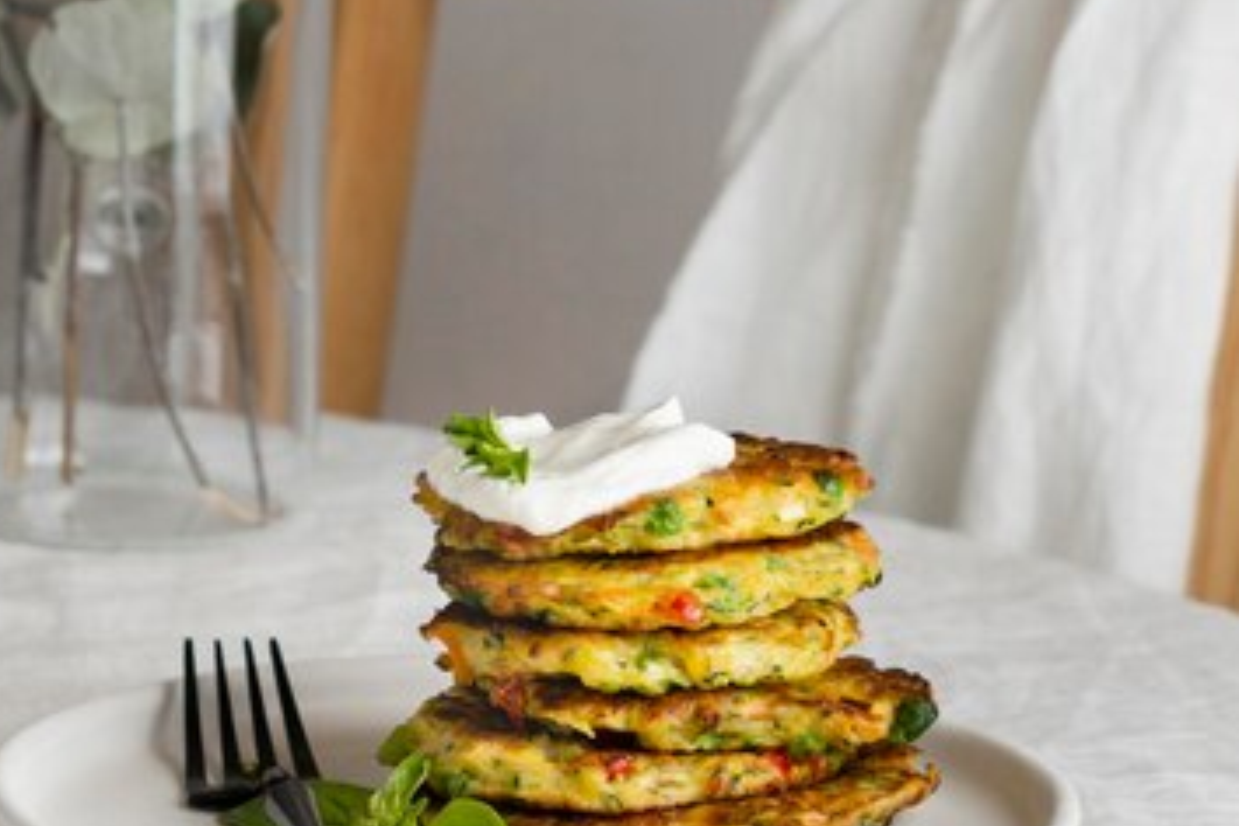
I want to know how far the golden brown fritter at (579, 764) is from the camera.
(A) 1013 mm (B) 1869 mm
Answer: (A) 1013 mm
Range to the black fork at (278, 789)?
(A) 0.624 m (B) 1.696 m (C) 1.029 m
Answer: (C) 1.029 m
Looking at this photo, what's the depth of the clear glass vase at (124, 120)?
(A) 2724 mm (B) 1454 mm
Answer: (B) 1454 mm
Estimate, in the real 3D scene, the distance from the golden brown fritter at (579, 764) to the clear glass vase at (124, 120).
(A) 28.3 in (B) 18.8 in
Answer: (B) 18.8 in
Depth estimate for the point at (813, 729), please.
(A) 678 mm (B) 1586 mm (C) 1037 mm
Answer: (C) 1037 mm
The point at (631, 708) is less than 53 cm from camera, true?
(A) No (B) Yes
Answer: (A) No
